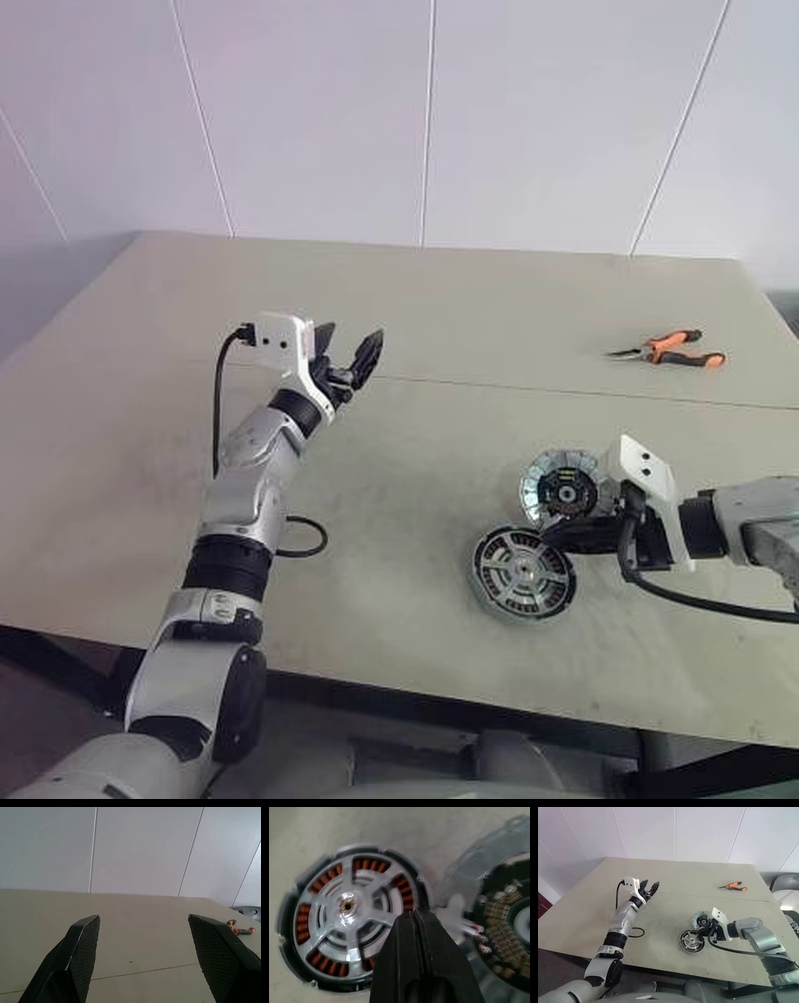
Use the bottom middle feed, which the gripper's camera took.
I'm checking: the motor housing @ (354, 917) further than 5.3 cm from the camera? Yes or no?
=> Yes
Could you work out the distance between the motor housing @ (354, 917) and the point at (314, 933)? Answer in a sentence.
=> The Euclidean distance from the motor housing @ (354, 917) to the point at (314, 933) measures 2.6 cm.
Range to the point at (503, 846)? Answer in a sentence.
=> Seen from the camera, the point at (503, 846) lies at a depth of 10.7 cm.
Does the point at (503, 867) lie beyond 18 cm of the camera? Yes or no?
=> No
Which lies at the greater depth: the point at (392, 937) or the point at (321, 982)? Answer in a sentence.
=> Comparing how far the point at (392, 937) and the point at (321, 982) are from the camera, the farther is the point at (321, 982).
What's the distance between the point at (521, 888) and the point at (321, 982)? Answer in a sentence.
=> The segment joining the point at (521, 888) and the point at (321, 982) has a length of 12.8 cm.
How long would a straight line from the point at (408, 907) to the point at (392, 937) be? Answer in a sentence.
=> From the point at (408, 907) to the point at (392, 937) it is 5.0 cm.
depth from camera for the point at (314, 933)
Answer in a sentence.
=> The image puts the point at (314, 933) at a depth of 12.0 cm.
